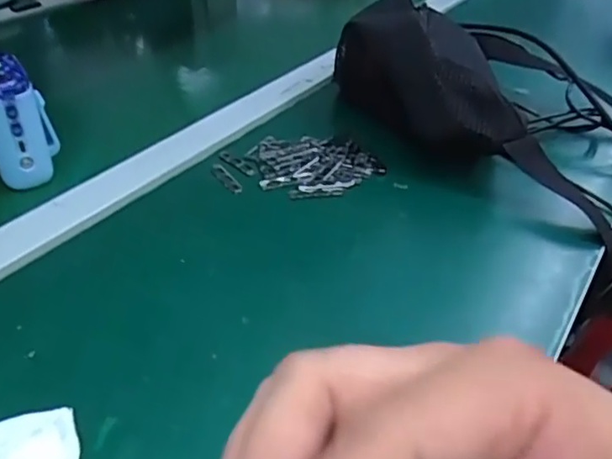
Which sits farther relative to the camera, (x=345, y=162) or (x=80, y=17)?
(x=80, y=17)

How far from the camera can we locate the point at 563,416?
13.1 cm

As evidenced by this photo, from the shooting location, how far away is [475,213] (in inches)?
17.45

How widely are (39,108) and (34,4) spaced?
458 mm

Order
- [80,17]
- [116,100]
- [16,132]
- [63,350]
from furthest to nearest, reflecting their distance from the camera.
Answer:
1. [116,100]
2. [80,17]
3. [16,132]
4. [63,350]

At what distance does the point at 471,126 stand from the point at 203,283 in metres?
0.232

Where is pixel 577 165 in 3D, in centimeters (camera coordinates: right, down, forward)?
(22.8, -5.4, 50.2)

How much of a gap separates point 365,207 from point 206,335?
0.548 feet

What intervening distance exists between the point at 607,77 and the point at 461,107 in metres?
0.534

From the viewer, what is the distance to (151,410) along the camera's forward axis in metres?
0.284

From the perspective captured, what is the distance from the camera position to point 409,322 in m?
0.361

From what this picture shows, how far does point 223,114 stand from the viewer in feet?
1.754

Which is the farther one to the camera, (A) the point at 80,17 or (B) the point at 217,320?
(A) the point at 80,17

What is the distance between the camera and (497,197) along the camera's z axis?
17.81 inches

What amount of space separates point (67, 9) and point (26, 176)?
0.535m

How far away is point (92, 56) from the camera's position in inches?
38.62

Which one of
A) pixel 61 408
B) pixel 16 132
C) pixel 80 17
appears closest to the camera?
pixel 61 408

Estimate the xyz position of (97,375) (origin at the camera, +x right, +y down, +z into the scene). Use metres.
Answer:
(-0.108, 0.075, 0.296)

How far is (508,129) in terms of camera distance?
0.435 m

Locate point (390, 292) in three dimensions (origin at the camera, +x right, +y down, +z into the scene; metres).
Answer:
(0.053, 0.040, 0.369)

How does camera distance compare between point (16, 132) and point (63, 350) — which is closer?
point (63, 350)

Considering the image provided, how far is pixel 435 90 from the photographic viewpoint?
446mm
